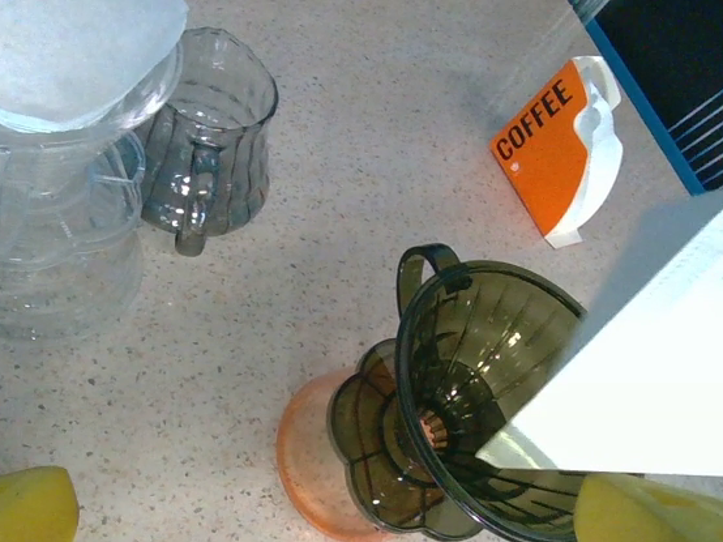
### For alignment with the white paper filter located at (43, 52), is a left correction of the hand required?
yes

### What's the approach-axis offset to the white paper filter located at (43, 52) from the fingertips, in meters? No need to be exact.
Roughly 0.09m ahead of the tips.

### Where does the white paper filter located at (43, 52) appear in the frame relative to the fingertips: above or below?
In the frame, the white paper filter located at (43, 52) is above the fingertips.

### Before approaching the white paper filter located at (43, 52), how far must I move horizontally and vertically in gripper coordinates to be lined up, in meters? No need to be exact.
The gripper should go 0.08m to the left and 0.07m up.

